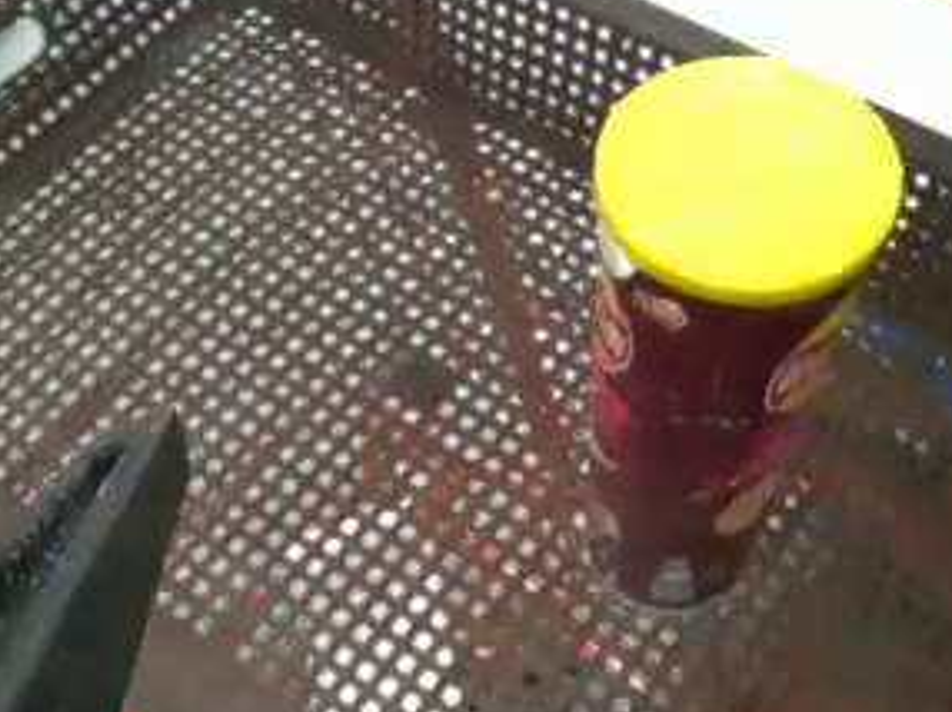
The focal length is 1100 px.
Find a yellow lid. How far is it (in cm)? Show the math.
Location: (747, 154)
Edge pixels: (597, 181), (900, 181)
Size in pixels = 900 − 597 = 303 px
Physical size ≈ 7.6 cm
Distance = focal length × physical size / size in pixels = 1100 × 7.6 / 303 = 27.6 cm
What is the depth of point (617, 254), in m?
0.285
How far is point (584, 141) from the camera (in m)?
0.523
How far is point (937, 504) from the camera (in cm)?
45.7
